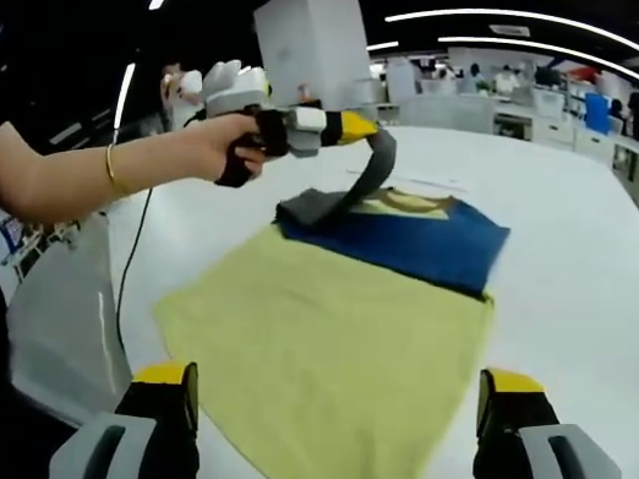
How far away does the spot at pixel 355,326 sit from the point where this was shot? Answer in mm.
230 millimetres
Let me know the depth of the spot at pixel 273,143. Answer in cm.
24.5 centimetres
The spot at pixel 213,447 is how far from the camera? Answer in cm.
15.3 centimetres
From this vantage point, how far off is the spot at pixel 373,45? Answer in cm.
447.9 centimetres
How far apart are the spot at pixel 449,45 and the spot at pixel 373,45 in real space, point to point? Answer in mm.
1681 millimetres
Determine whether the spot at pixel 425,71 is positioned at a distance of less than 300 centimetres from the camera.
no
